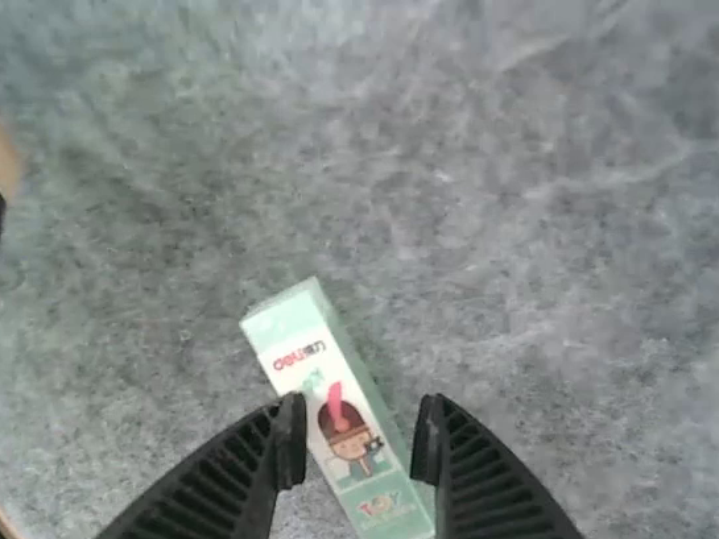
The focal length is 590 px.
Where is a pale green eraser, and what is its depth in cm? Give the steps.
Pixel: (305, 349)
Opposite edges: (308, 441), (382, 400)
Span in the image = sqrt((382 - 308)**2 + (441 - 400)**2) = 85 px
Physical span ~ 1.8 cm
Distance from the camera = focal length * physical span / span in the image = 590 * 1.8 / 85 = 12.5 cm
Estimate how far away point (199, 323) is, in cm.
13.0
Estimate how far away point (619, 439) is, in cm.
13.7
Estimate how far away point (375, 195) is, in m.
0.124
